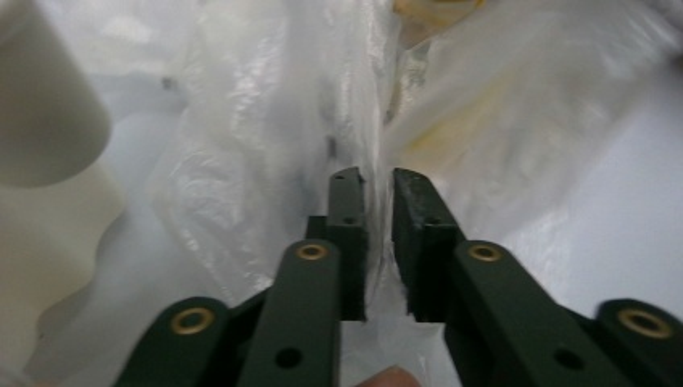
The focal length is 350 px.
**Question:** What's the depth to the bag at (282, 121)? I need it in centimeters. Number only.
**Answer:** 12.5

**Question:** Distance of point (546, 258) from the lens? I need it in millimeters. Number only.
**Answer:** 106

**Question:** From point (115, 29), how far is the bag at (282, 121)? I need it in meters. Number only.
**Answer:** 0.082

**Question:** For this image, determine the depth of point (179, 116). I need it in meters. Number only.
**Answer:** 0.122

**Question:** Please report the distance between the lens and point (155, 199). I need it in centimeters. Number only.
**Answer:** 9.9

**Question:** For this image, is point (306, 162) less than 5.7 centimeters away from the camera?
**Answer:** No.

